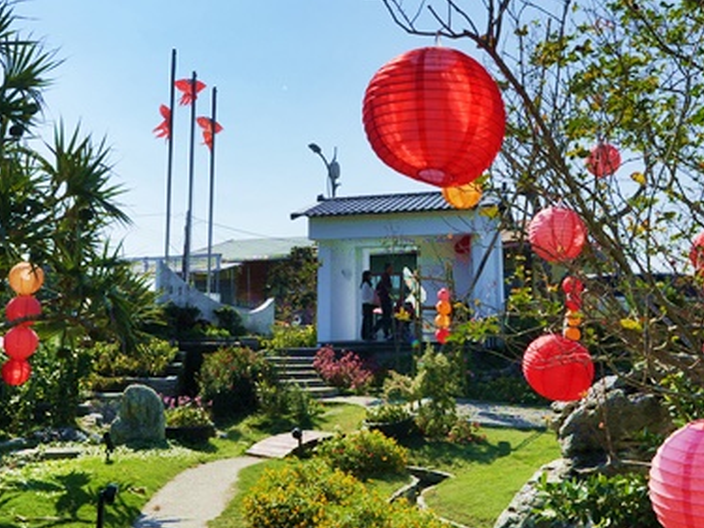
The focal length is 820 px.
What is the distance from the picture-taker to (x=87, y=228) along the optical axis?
477 inches

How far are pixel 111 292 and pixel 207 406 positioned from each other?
6845 mm

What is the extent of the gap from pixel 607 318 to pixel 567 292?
0.70 metres

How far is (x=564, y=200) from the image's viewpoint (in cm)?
473

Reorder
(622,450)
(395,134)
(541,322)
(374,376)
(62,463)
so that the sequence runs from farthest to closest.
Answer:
(374,376) > (62,463) > (622,450) > (541,322) > (395,134)

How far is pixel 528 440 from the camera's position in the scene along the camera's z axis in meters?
15.8

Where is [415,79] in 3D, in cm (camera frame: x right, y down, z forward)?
(29, -86, 375)

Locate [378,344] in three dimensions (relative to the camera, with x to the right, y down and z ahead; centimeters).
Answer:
(73, 219, 2359)

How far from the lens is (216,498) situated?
12.1 m

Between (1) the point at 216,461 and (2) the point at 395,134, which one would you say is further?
(1) the point at 216,461

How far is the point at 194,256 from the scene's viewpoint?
40050 millimetres

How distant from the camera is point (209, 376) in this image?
1841cm

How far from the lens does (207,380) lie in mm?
18400

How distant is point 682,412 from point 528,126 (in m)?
3.01

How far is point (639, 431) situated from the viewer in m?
8.65

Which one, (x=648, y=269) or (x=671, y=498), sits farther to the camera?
(x=648, y=269)

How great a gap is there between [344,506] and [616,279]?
575cm

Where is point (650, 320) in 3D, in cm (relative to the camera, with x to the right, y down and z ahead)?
(166, 30, 468)

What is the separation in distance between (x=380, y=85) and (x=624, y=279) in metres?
1.92

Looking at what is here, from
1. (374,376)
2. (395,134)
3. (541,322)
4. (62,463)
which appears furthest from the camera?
(374,376)

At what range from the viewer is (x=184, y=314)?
22.8 meters

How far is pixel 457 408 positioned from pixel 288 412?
359 centimetres

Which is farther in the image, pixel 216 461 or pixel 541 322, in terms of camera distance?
pixel 216 461
